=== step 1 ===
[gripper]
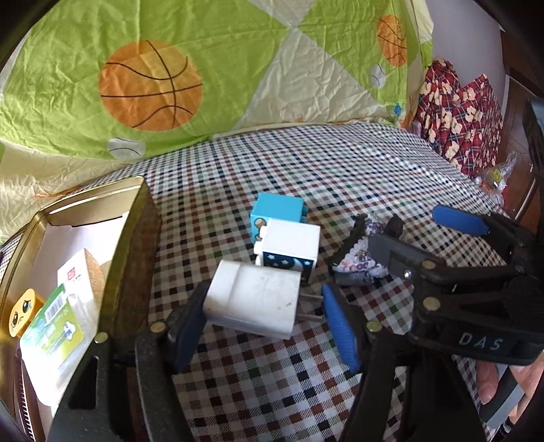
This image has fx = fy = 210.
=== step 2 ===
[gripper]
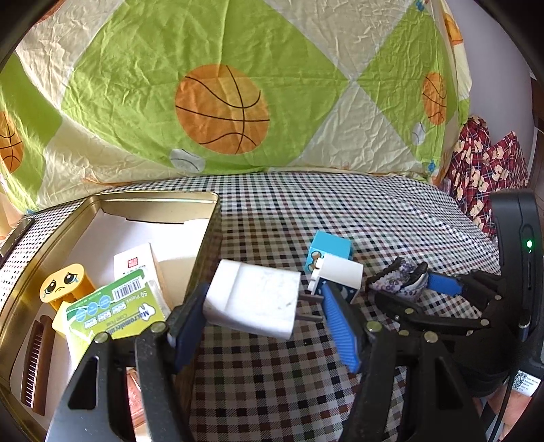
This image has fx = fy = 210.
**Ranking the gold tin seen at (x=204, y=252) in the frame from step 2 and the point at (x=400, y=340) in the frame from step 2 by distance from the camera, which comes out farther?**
Depth comparison of the gold tin seen at (x=204, y=252) in the frame from step 2 and the point at (x=400, y=340) in the frame from step 2: the farther is the gold tin seen at (x=204, y=252) in the frame from step 2.

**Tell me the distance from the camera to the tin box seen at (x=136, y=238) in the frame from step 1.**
The distance between the camera and the tin box seen at (x=136, y=238) in the frame from step 1 comes out to 5.2 inches.

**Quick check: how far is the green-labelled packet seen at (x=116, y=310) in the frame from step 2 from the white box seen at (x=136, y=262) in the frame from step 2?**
The distance of the green-labelled packet seen at (x=116, y=310) in the frame from step 2 from the white box seen at (x=136, y=262) in the frame from step 2 is about 2.8 inches.

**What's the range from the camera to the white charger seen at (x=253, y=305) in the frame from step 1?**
Relative to the camera, the white charger seen at (x=253, y=305) in the frame from step 1 sits at a depth of 3.9 inches.

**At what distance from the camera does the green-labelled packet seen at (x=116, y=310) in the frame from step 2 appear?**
The green-labelled packet seen at (x=116, y=310) in the frame from step 2 sits 3.7 inches from the camera.

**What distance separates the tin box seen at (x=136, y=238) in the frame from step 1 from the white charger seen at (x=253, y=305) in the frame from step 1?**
The white charger seen at (x=253, y=305) in the frame from step 1 lies at a distance from the tin box seen at (x=136, y=238) in the frame from step 1 of about 4.0 inches.

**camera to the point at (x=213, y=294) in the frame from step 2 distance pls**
Looking through the camera, the point at (x=213, y=294) in the frame from step 2 is about 4.0 inches away.

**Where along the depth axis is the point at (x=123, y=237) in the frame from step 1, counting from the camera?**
The distance from the camera to the point at (x=123, y=237) in the frame from step 1 is 4.5 inches.

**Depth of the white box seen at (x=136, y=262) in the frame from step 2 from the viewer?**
In camera coordinates, the white box seen at (x=136, y=262) in the frame from step 2 has a depth of 6.1 inches.

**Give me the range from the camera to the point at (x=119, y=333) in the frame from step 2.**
Measured from the camera, the point at (x=119, y=333) in the frame from step 2 is 3.3 inches away.

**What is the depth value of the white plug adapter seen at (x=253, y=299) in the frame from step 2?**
The distance between the camera and the white plug adapter seen at (x=253, y=299) in the frame from step 2 comes out to 4.0 inches.

